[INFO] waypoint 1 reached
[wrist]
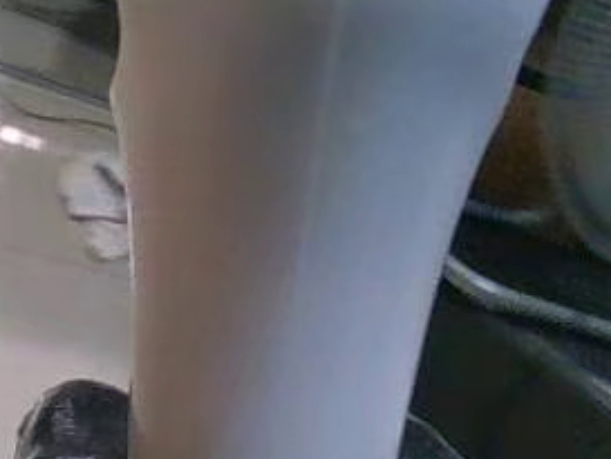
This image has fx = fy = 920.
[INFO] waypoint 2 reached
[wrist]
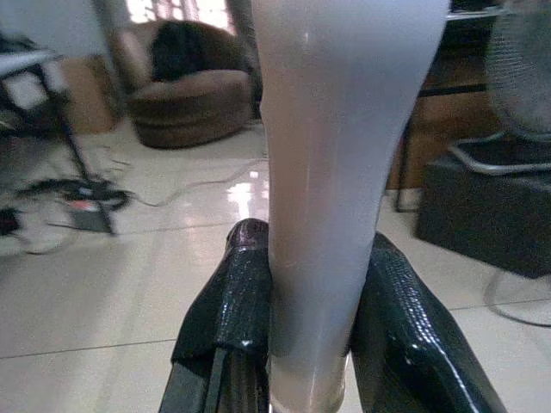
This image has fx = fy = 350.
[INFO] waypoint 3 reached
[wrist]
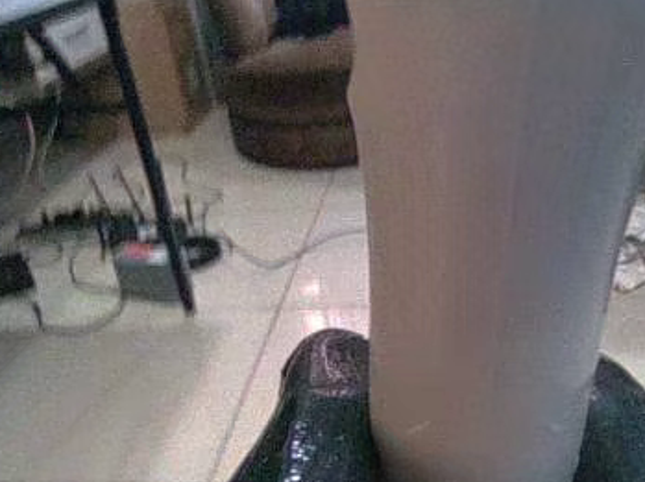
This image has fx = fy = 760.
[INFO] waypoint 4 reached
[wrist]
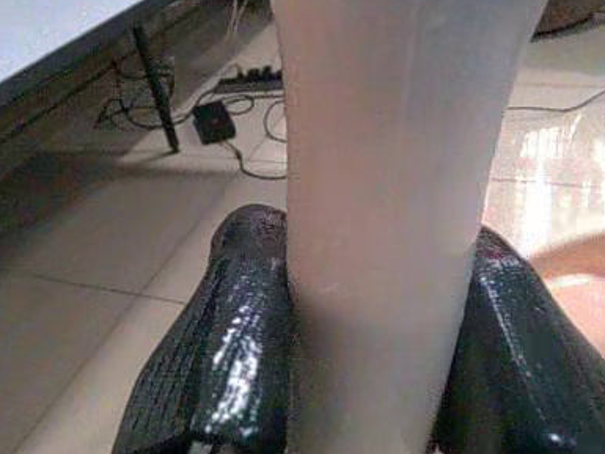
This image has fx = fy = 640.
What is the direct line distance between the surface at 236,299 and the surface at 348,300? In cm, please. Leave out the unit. 1.2
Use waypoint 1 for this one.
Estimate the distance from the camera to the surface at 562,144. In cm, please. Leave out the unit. 93.3
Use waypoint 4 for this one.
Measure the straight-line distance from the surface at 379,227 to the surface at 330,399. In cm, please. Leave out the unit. 2.3
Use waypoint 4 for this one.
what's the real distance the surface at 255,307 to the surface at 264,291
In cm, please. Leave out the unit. 0.4
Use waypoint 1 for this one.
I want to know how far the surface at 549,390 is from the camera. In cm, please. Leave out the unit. 95.5
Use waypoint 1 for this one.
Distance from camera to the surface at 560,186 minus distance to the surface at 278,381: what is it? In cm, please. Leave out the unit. 89.5
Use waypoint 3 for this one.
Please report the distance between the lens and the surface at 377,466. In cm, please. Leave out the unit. 6.9
